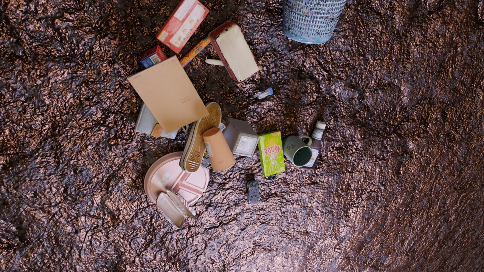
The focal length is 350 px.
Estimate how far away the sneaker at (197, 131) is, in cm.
111.2
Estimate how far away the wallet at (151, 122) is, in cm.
106.9
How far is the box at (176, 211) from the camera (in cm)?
117.9
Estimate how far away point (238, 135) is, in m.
1.114
